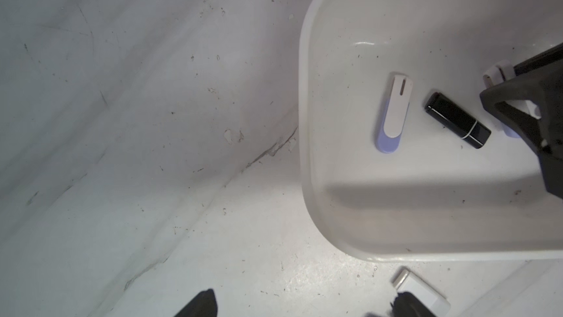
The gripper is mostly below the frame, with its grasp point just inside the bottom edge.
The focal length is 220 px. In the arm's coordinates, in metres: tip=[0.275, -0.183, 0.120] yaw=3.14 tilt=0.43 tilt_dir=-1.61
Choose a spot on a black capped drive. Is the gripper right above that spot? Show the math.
Black capped drive: pixel (457, 124)
Where the gripper would land: (306, 234)
Offset right in the image ≈ 0.125 m
Offset up in the image ≈ 0.089 m
Image right, in the arm's axes = (cos(yaw), sin(yaw)) = (cos(3.14), sin(3.14)) = (-1.000, 0.002)
Image up, in the arm's axes = (-sin(yaw), cos(yaw)) = (-0.002, -1.000)
Move = offset right × image right + offset up × image up = 0.125 × (-1.000, 0.002) + 0.089 × (-0.002, -1.000) = (-0.125, -0.089) m
Goal = tip + move = (0.275, -0.183) + (-0.125, -0.089) = (0.150, -0.272) m
Length of the move = √((-0.125)² + (-0.089)²) = 0.153 m
Lined up (within 0.02 m)? 0.153 ≥ 0.02, so no
